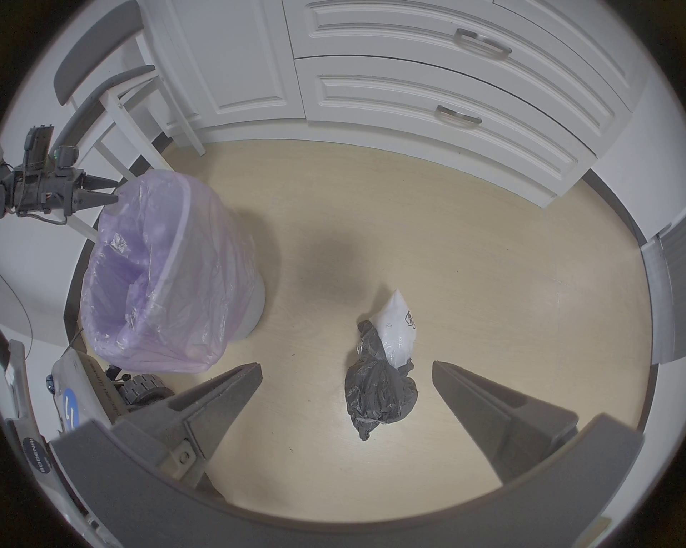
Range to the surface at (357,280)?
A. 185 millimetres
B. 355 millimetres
B.
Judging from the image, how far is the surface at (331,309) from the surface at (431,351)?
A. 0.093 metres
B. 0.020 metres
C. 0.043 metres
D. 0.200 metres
D.
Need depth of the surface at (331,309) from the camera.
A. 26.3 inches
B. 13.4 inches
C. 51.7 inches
B.
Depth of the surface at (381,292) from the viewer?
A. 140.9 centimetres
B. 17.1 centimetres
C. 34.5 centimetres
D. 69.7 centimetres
C.
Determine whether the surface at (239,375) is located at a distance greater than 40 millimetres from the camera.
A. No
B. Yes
B.
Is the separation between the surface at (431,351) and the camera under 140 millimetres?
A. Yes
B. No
B.
